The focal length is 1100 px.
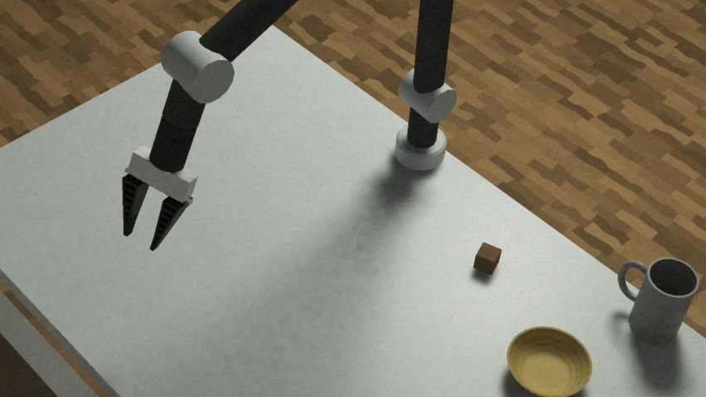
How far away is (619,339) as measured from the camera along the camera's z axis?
147.0 cm

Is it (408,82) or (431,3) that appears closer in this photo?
(431,3)

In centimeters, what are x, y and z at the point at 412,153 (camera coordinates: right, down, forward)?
(8.8, -6.6, 164.1)

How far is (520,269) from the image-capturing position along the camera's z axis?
1543 millimetres

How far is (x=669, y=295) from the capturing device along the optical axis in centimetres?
139.4

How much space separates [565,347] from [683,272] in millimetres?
182

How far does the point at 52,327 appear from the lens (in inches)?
56.78

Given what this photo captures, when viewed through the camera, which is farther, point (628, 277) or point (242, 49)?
point (628, 277)

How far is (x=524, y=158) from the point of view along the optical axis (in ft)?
9.488

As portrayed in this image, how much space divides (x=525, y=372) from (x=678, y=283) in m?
0.238

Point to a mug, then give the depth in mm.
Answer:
[656, 306], 1417 mm

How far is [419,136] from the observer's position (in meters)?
1.630

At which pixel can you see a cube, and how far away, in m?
(487,258), 1.518 m

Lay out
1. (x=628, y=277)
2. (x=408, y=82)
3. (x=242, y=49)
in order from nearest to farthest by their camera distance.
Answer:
(x=242, y=49), (x=408, y=82), (x=628, y=277)

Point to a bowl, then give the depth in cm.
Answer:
[549, 362], 143.5 cm

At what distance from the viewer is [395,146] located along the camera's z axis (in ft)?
5.485

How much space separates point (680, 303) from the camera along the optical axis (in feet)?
4.600

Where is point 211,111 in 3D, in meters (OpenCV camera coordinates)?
(-0.222, -0.137, 1.729)

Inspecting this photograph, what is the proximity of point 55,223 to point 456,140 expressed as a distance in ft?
5.071

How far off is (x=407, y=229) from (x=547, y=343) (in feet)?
0.874
